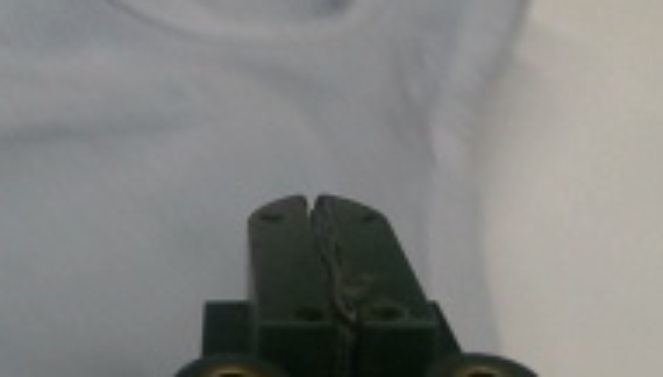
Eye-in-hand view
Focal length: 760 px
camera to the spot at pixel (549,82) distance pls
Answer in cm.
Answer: approximately 26 cm
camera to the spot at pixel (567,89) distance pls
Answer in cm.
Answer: approximately 26 cm
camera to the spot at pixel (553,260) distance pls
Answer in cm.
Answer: approximately 21 cm
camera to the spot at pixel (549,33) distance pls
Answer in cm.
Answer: approximately 28 cm
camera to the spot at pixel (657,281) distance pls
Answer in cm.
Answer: approximately 21 cm
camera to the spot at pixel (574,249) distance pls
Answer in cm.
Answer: approximately 21 cm
